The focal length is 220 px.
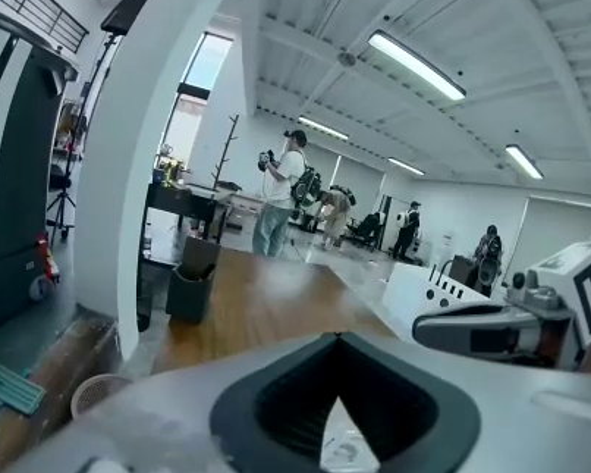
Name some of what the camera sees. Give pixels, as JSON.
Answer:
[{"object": "pack", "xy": [348, 456]}]

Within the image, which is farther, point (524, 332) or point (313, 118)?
point (313, 118)

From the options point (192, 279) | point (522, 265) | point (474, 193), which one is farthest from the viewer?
point (474, 193)

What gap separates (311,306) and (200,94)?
6423 millimetres

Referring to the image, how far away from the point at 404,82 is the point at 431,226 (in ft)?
10.575

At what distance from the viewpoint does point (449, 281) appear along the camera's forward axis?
1.821 m

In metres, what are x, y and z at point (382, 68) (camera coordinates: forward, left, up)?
(2.153, -1.004, 2.071)

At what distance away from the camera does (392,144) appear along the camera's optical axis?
4226mm

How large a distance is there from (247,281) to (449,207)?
481.8cm

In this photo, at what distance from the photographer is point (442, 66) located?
1.657 m

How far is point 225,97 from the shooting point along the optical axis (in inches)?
188.11

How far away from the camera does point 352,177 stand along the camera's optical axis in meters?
4.661

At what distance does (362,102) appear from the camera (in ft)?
10.535

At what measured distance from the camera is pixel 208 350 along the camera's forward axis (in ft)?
1.293

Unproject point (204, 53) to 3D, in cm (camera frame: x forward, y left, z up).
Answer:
(477.1, 262.0, 479.5)

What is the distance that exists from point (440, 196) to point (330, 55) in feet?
12.356

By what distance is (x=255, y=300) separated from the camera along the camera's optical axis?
2.041ft

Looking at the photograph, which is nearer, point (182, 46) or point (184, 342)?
point (184, 342)
